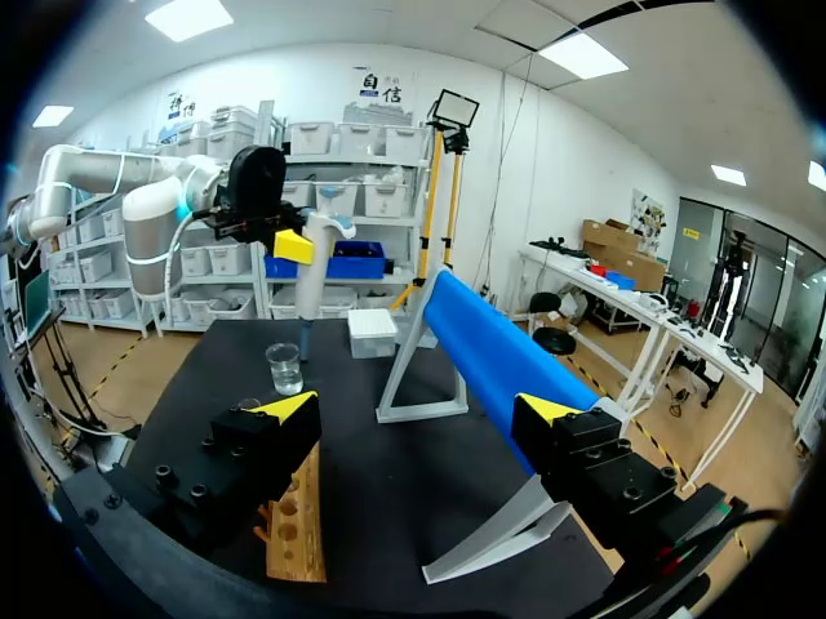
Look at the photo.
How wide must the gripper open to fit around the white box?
10.9 cm
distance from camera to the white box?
60.1 cm
